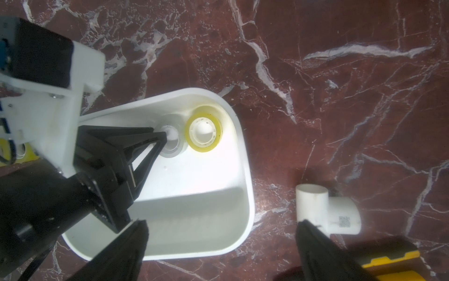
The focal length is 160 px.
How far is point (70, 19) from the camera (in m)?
0.239
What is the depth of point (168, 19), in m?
0.215
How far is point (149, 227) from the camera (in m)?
0.227
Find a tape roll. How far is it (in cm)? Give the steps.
Pixel: (203, 126)
Edges: (185, 129), (222, 129)
Apparent size = 222 - 185 = 37 px
True size: about 4.9 cm
Depth = focal length * true size / apparent size = 160 * 4.9 / 37 = 21.2 cm
